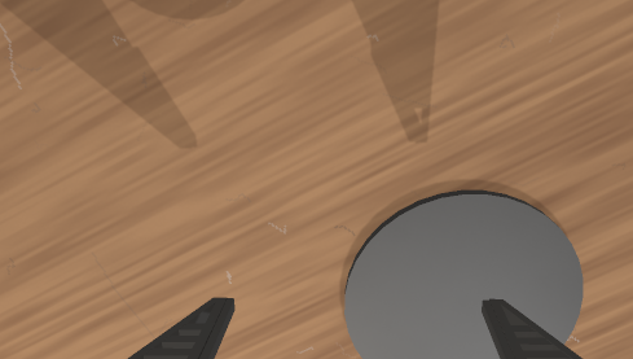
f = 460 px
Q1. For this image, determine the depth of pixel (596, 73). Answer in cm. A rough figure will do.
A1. 14 centimetres

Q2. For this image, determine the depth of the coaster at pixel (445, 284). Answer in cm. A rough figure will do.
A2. 17 centimetres

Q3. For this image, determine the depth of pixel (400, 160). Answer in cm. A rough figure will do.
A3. 16 centimetres

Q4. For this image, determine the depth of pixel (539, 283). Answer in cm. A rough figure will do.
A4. 16 centimetres

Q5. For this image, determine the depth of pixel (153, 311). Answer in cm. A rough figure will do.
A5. 18 centimetres

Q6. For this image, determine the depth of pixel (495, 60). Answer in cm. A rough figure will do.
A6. 14 centimetres

